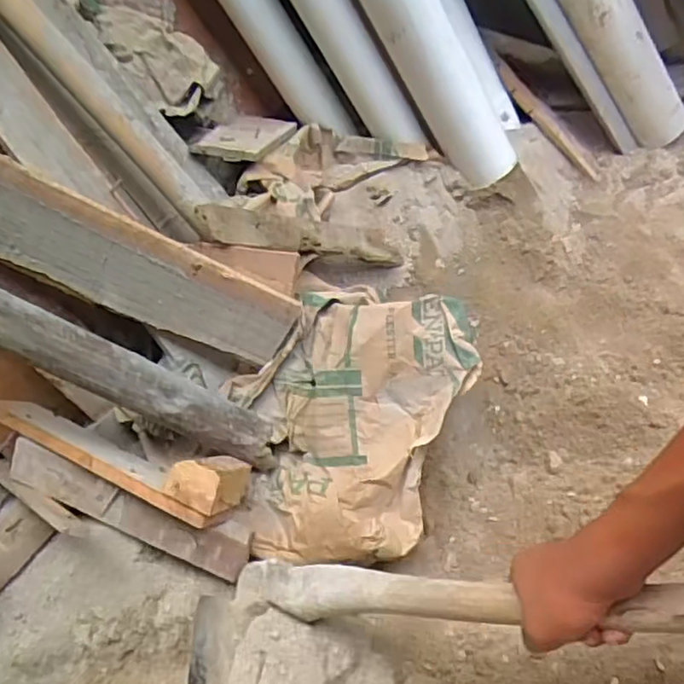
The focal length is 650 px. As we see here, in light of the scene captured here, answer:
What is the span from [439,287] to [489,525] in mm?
462

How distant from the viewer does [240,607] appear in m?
0.717

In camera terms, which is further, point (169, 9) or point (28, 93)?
point (169, 9)

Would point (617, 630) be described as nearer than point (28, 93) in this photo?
Yes

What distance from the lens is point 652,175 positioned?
4.149 feet

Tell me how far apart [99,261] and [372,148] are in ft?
1.890

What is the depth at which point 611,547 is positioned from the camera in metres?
0.416

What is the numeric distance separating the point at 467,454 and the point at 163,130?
66.5cm

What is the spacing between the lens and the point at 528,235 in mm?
1206

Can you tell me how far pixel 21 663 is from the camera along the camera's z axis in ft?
2.447

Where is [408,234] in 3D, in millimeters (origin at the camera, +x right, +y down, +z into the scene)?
(121, -193, 1179)

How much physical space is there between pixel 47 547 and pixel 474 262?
2.668 ft

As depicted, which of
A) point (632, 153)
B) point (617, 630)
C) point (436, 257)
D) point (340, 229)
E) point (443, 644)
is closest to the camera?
point (617, 630)

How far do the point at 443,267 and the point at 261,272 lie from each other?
416 millimetres

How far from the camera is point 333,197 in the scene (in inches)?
45.10

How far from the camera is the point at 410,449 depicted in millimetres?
781

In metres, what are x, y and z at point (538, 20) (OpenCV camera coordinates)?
(0.359, -0.588, 1.196)

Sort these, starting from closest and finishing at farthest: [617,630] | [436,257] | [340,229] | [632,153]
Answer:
[617,630]
[340,229]
[436,257]
[632,153]

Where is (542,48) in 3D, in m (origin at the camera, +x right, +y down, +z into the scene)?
(0.388, -0.567, 1.265)

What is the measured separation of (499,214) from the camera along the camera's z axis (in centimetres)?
121.0

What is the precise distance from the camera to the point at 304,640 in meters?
0.682

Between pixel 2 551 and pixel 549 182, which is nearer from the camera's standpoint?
pixel 2 551

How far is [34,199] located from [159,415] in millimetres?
280
